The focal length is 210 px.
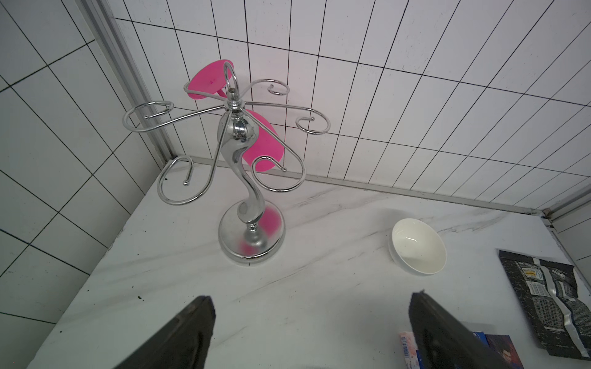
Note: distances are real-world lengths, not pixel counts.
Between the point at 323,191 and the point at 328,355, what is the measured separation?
1.109 ft

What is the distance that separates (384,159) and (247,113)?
0.430 meters

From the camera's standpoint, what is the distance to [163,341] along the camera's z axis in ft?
0.223

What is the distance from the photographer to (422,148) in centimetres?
52.9

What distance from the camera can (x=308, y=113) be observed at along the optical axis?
0.484 meters

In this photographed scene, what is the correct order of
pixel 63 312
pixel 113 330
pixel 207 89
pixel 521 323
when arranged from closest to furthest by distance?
pixel 207 89, pixel 113 330, pixel 63 312, pixel 521 323

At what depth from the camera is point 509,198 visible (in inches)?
25.11

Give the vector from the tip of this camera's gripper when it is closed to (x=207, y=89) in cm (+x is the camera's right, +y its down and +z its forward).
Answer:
(-13.1, -17.2, 18.6)

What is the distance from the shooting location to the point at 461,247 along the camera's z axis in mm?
524

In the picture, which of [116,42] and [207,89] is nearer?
[207,89]

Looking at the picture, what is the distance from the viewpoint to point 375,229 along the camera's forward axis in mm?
521

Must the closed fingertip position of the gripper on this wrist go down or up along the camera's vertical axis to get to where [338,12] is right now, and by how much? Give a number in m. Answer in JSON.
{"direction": "up", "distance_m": 0.322}

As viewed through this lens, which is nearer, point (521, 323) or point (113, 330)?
point (113, 330)

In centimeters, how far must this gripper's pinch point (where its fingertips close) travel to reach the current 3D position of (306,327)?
34.3

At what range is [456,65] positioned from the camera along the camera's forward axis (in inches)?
15.36

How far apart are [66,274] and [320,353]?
0.471 meters

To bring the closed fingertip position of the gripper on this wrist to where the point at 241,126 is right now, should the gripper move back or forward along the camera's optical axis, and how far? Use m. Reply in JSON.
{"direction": "forward", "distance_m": 0.162}

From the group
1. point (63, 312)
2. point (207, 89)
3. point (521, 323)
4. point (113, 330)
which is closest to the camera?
point (207, 89)

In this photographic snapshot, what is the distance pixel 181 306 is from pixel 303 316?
0.222 m

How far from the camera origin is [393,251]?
1.457 feet

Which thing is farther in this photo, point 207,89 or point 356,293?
point 356,293

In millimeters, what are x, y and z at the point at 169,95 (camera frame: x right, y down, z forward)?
(-309, -193, 473)

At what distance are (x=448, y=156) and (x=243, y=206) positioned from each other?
0.528 meters

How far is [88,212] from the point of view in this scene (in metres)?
0.395

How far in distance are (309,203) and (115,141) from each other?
1.461ft

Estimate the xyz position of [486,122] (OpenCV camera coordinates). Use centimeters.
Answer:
(41.0, -13.3, 46.6)

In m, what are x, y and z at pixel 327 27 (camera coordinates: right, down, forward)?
(0.042, -0.259, 0.362)
